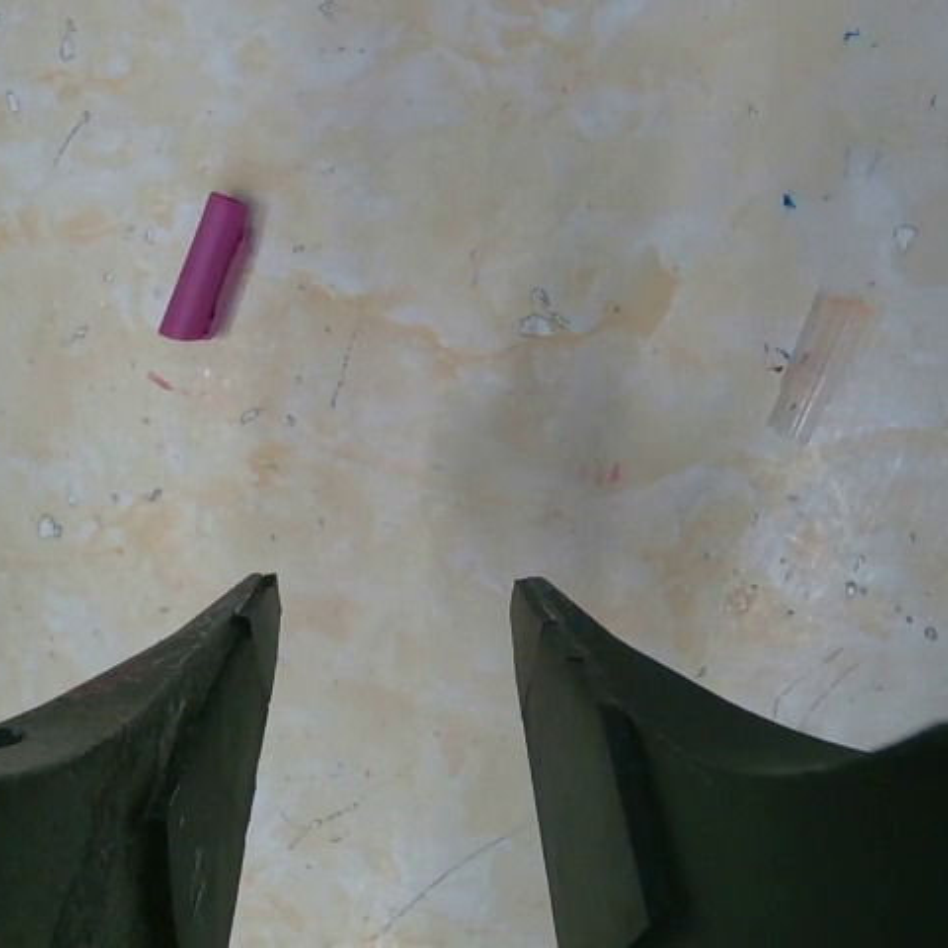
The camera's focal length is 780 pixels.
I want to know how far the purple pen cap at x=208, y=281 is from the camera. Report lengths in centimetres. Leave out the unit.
20.9
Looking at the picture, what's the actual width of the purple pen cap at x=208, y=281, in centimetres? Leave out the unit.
1.5
